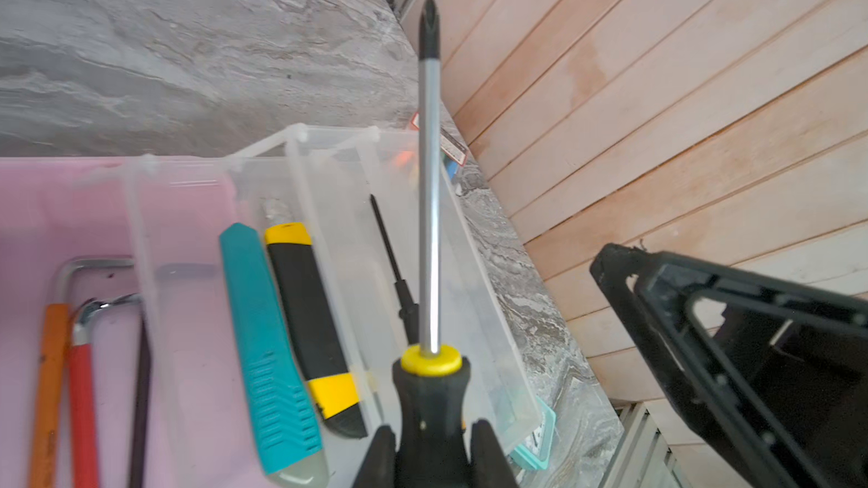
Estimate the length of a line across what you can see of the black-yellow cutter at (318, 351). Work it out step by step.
Physical size ≈ 13.6 cm
Edge pixels: (280, 224), (344, 436)
Size in pixels = √((344 - 280)² + (436 - 224)²) = 221 px
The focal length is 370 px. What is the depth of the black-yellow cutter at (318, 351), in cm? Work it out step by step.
Depth = focal length · physical size / size in pixels = 370 · 13.6 / 221 = 22.8 cm
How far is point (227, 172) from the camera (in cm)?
25.5
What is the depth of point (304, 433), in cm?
21.4
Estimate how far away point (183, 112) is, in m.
0.34
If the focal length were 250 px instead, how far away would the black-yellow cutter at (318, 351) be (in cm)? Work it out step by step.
Depth = focal length · physical size / size in pixels = 250 · 13.6 / 221 = 15.4 cm
